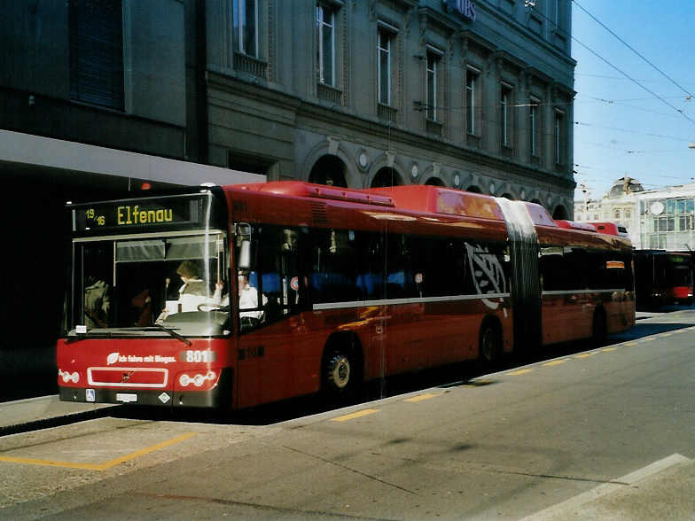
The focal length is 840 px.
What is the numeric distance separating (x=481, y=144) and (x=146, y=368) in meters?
24.6

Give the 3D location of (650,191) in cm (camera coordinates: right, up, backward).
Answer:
(2809, 637, -7803)

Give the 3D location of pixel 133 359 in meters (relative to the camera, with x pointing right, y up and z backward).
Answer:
(-2.48, -1.14, -9.74)

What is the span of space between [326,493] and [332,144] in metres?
17.4

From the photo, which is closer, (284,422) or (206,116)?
(284,422)

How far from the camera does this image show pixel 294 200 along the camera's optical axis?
1091 cm

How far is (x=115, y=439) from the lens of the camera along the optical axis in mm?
9268

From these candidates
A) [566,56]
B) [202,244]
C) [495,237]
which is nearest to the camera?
[202,244]

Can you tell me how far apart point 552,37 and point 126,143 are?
90.5 feet

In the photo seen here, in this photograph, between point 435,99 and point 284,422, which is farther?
point 435,99

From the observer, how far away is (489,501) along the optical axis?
628 cm

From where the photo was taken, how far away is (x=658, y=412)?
1028 cm

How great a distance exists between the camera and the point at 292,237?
10.7 m

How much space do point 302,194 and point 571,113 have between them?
109 feet

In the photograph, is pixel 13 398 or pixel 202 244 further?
pixel 13 398

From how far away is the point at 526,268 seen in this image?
1753cm

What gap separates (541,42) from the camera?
3724 centimetres

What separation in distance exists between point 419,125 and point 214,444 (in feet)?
66.8

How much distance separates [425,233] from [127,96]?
269 inches

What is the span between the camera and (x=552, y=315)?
18.5 m

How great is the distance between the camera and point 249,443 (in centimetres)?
877

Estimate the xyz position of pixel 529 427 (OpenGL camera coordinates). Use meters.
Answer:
(2.03, -1.87, -9.39)

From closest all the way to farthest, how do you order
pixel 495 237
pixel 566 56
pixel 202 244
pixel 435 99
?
pixel 202 244 → pixel 495 237 → pixel 435 99 → pixel 566 56
